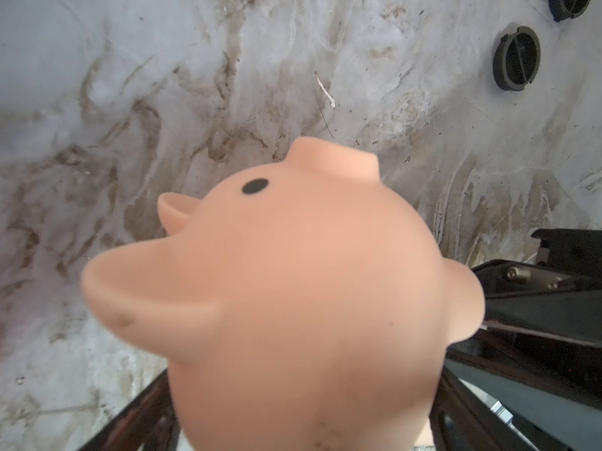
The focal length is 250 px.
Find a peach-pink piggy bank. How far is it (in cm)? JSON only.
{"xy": [302, 304], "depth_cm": 5.7}
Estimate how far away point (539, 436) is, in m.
0.099
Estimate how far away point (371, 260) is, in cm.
6.1
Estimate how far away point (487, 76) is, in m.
0.172
